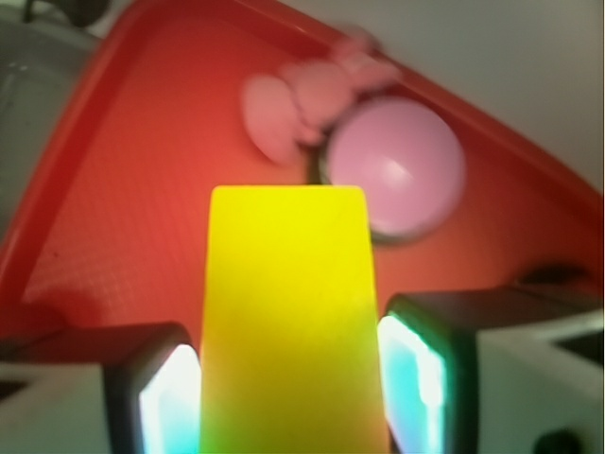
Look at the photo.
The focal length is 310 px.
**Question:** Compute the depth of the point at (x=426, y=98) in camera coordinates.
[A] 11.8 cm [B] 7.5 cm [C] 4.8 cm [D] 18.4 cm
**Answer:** [D]

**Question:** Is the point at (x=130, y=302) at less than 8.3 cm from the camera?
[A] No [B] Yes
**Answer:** [A]

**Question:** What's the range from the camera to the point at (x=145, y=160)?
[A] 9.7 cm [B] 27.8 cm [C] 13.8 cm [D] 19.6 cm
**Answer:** [D]

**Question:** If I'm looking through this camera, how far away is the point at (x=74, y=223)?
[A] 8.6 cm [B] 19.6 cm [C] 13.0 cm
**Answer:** [B]

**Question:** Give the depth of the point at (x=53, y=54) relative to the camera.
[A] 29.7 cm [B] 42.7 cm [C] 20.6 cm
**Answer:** [C]

